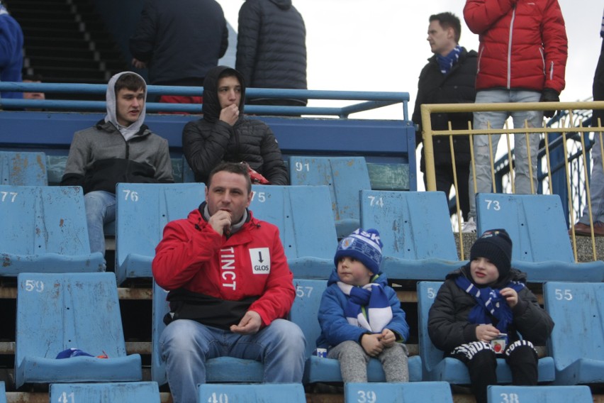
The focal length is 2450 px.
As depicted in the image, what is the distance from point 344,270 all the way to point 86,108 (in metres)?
5.27

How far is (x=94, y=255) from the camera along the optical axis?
11172 mm

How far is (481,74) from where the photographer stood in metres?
15.0

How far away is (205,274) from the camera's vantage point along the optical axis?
9.94 meters

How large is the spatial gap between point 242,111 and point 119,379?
4.47 metres

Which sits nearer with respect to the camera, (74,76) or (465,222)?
(465,222)

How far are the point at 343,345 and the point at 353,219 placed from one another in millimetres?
3466

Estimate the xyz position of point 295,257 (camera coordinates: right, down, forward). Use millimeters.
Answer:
(-33, 276, 12008)

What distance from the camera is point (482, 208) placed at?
1249cm

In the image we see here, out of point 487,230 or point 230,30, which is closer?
point 487,230

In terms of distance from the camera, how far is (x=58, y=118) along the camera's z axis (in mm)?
14539

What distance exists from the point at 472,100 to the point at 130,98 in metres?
3.30

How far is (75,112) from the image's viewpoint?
14781mm

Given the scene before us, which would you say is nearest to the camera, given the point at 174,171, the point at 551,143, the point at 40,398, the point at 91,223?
the point at 40,398

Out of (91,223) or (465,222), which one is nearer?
(91,223)

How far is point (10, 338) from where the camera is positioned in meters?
11.7

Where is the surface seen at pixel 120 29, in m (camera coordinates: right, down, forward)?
(-1.92, -1.83, 26.03)

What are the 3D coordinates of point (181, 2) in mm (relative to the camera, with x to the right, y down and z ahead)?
(-795, -1316, 16219)

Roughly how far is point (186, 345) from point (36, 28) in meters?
18.3

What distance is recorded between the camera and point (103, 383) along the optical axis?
27.7ft

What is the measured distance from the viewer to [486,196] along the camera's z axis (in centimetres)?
1257

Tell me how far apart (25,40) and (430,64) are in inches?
436

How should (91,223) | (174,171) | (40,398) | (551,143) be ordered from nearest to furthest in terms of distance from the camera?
(40,398)
(91,223)
(174,171)
(551,143)
